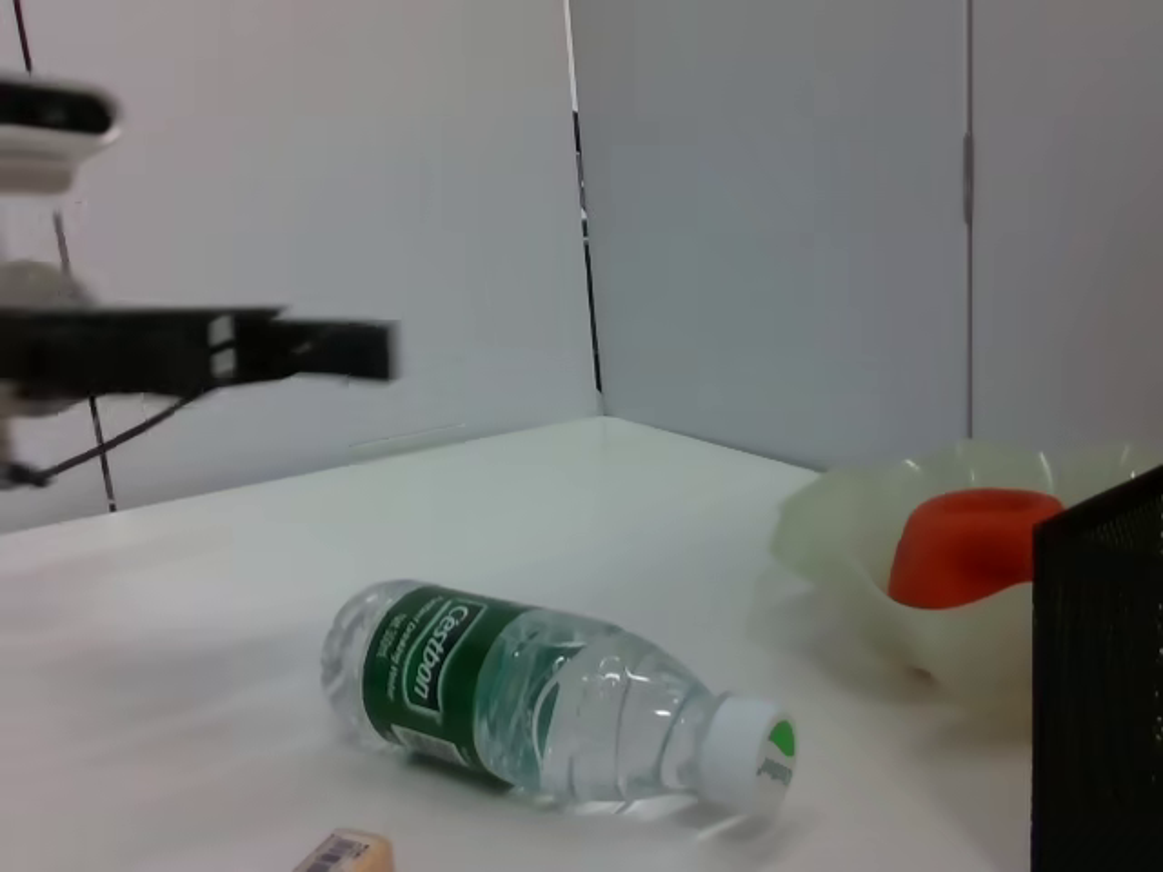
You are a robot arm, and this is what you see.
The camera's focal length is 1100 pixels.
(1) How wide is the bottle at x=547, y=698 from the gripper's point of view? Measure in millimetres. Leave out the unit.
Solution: 61
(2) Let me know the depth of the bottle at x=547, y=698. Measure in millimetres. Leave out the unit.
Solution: 352
